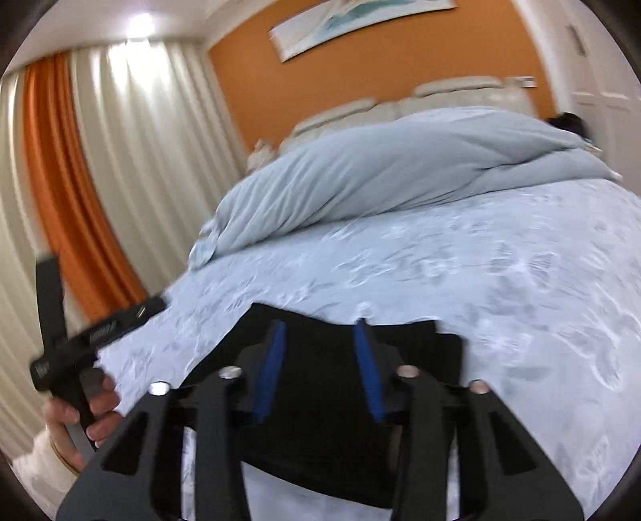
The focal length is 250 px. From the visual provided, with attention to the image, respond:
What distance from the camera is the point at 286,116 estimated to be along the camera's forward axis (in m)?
1.80

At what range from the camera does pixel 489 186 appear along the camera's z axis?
1.879 feet

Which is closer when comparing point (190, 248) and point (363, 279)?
point (363, 279)

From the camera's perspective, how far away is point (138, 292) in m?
1.19

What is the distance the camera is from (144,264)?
4.248 feet

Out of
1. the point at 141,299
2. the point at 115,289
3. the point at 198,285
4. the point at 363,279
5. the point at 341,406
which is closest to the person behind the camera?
the point at 341,406

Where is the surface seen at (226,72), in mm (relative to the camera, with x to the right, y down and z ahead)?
(-906, -1842, 1765)

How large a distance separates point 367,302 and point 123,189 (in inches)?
63.74

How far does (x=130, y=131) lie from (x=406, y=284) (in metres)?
1.89

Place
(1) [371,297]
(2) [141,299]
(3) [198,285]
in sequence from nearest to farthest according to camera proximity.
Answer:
(1) [371,297], (3) [198,285], (2) [141,299]

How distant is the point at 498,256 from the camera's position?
34.1 centimetres

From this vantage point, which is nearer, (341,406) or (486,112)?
(341,406)

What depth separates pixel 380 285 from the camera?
40.7cm

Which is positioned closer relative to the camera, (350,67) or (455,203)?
(455,203)

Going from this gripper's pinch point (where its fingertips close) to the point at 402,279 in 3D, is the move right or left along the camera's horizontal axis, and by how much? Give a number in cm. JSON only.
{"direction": "right", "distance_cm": 13.9}

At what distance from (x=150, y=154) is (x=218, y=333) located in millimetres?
1593

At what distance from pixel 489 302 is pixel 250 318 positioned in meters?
0.33

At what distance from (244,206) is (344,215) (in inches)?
13.97

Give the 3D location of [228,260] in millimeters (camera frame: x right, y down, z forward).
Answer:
(-323, 0, 846)

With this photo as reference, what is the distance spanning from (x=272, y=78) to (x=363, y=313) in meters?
2.14

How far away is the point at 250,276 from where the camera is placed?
646 millimetres

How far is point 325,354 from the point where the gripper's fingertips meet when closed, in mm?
140

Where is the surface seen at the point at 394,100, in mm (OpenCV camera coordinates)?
(529, -1113, 1399)

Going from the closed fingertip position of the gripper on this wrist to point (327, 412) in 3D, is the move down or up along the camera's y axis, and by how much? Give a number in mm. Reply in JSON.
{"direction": "down", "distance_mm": 104}

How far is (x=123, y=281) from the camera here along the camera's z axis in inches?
44.11

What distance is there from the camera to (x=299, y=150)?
2.495ft

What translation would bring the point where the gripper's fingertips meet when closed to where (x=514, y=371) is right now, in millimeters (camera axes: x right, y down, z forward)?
(199, 77, 44)
